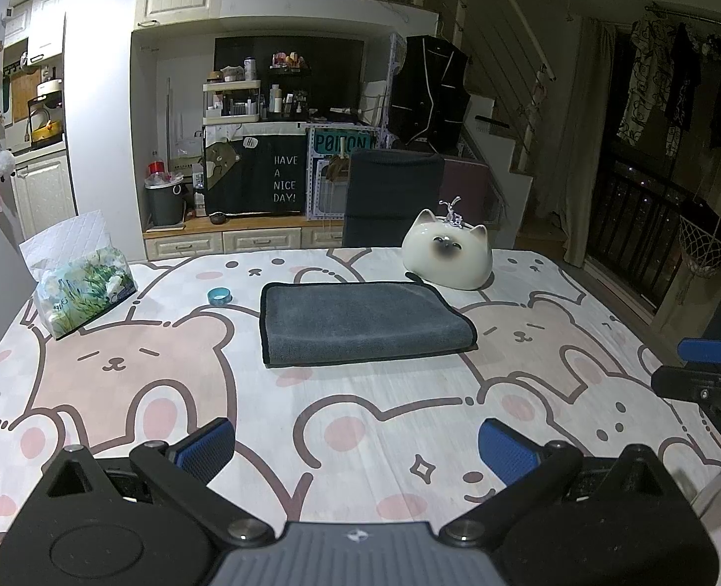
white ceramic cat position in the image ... (448, 264)
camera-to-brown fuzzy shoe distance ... Brown fuzzy shoe not visible.
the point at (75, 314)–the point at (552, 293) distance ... 0.895 meters.
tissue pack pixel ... (80, 291)
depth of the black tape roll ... Black tape roll not found.
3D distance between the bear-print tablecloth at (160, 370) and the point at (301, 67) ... 1.986 meters.
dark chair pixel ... (392, 197)
